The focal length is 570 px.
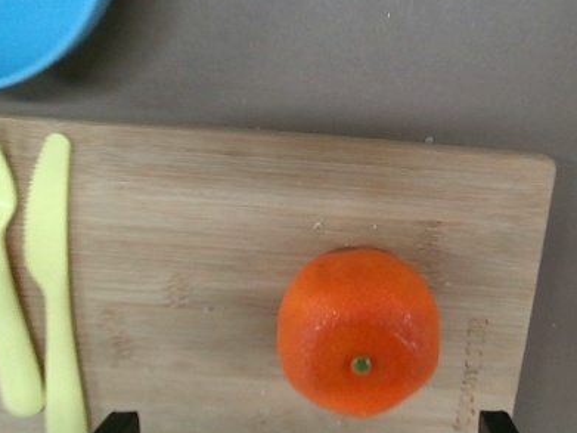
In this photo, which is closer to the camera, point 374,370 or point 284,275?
point 374,370

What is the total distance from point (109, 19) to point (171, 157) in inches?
2.77

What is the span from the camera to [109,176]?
28.4 cm

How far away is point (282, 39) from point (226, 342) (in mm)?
155

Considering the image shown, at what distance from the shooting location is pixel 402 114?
27.4 centimetres

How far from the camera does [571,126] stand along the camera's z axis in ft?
0.87

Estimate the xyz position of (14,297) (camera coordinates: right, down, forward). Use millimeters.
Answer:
(-136, 40, 300)

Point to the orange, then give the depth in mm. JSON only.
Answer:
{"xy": [360, 331], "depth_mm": 231}

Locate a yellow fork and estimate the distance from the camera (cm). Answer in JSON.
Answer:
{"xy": [0, 294], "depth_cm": 30.0}

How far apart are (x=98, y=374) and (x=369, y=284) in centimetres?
16.5

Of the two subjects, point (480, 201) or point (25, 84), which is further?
point (25, 84)

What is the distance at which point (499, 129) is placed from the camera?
27.1 cm

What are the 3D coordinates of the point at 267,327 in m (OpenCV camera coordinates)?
(-0.010, 0.057, 0.298)

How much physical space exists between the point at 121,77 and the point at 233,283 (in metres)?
0.11

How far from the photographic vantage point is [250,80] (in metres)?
0.28

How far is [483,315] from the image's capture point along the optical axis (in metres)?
0.28

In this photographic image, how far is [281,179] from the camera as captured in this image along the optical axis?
0.904ft

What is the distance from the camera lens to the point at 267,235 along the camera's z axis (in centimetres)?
28.4

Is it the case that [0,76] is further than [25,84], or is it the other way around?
[25,84]
